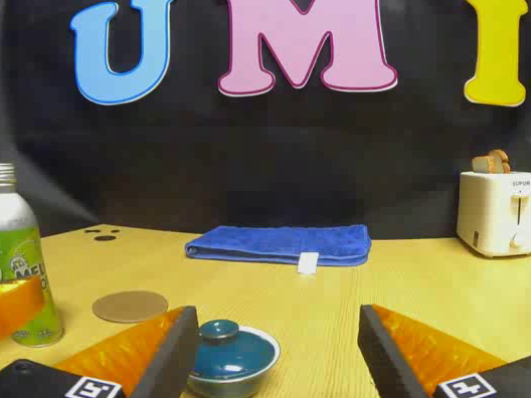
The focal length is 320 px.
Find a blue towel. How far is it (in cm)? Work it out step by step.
Pixel: (228, 243)
Opposite edges: (186, 247), (369, 245)
Size in the image = √((369 - 186)² + (247 - 245)²) = 183 px
Real size ≈ 35.4 cm
Depth = focal length · real size / size in the image = 320 · 35.4 / 183 = 61.9 cm
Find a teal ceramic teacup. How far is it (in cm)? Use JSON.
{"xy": [237, 354], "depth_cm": 17.9}
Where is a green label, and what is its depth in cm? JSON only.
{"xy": [14, 250], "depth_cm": 19.9}
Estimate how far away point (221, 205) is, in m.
0.749
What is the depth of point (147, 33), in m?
0.652
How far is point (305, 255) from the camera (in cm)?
55.2
